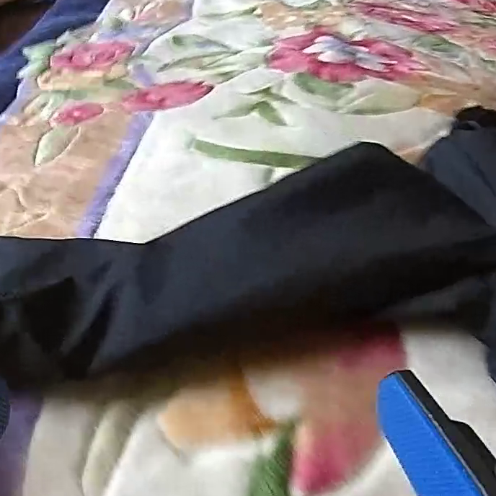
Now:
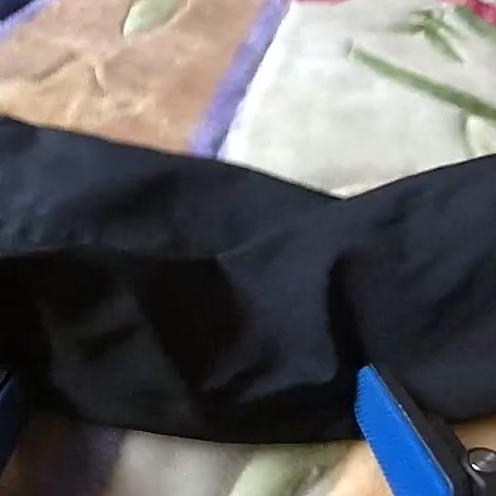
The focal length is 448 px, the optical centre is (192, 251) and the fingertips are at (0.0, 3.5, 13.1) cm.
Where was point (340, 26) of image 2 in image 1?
[189, 122]
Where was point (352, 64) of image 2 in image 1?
[189, 153]
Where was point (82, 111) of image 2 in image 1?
[12, 223]
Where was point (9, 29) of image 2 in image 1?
out of view
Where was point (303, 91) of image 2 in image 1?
[151, 183]
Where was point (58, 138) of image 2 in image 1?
out of view
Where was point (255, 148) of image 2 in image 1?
[115, 227]
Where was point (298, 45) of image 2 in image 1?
[154, 147]
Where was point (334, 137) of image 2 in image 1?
[167, 210]
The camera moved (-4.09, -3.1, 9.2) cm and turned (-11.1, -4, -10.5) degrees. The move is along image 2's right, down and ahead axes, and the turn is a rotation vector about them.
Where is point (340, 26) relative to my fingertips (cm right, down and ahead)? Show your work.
In image 1: (189, 122)
Lens distortion: too large to triangulate
Depth by eye ~ 22.6 cm
Right of the camera ~ 8.6 cm
Down from the camera ~ -13.1 cm
From the fingertips = (right, down, depth) - fingertips = (8.6, -13.1, 22.6) - (0.0, 3.5, 13.1) = (8.6, -16.6, 9.5) cm
Would closing now pinch that exact spot? no
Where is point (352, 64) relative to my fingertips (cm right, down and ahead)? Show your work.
In image 1: (189, 153)
Lens distortion: too large to triangulate
Depth by eye ~ 19.7 cm
Right of the camera ~ 7.9 cm
Down from the camera ~ -9.3 cm
From the fingertips = (right, down, depth) - fingertips = (7.9, -9.3, 19.7) - (0.0, 3.5, 13.1) = (7.9, -12.8, 6.6) cm
Would closing now pinch that exact spot? no
